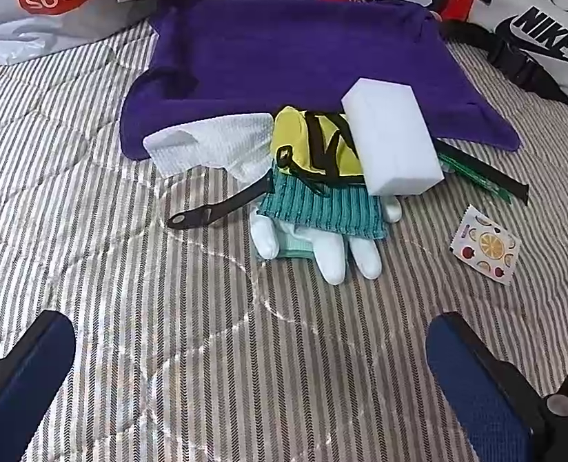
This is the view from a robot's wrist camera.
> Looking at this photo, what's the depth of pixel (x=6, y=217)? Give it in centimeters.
~31.7 centimeters
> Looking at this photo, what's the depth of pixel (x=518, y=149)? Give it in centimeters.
~40.5 centimeters
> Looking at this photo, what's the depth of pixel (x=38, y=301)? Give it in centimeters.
~27.9 centimeters
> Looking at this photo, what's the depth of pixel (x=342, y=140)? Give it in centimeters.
~31.2 centimeters
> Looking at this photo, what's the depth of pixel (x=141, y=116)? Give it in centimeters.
~34.8 centimeters
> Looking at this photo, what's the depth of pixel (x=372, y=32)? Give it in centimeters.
~50.4 centimeters
